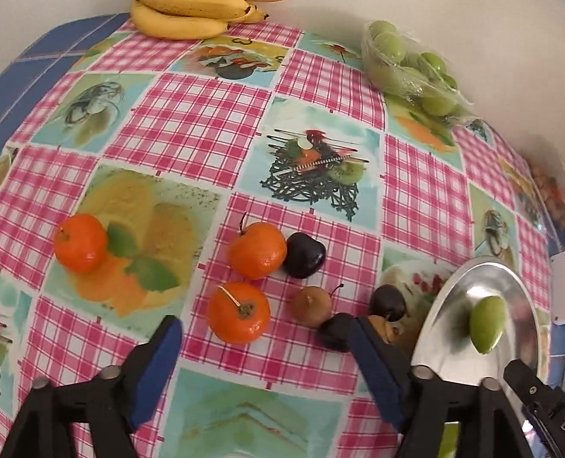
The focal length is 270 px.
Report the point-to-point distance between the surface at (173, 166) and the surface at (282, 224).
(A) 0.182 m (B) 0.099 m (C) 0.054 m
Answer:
B
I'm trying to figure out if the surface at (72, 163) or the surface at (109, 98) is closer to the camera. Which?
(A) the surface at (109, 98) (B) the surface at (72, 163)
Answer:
B
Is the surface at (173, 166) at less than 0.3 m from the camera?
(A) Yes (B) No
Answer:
A
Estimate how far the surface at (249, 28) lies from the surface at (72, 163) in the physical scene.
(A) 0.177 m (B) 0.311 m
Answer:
B
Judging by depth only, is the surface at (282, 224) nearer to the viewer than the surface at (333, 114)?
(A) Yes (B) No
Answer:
A
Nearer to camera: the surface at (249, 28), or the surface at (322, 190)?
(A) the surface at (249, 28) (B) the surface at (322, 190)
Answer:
B
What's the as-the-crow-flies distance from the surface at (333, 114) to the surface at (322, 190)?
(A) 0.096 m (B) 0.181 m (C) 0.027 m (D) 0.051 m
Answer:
A
